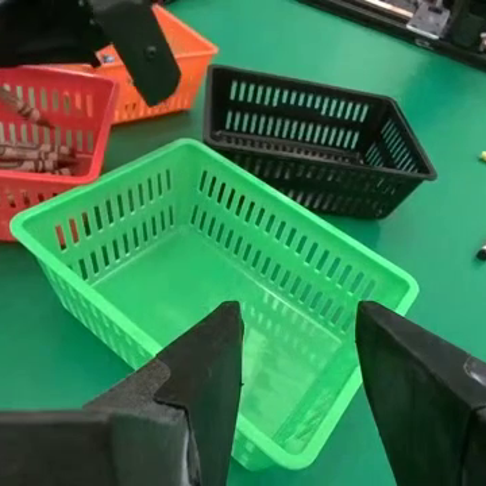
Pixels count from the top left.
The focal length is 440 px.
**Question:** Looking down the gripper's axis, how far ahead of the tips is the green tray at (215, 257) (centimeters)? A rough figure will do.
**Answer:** 15 centimeters

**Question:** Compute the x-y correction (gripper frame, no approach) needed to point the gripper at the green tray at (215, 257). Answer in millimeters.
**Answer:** left: 37 millimeters, then down: 43 millimeters

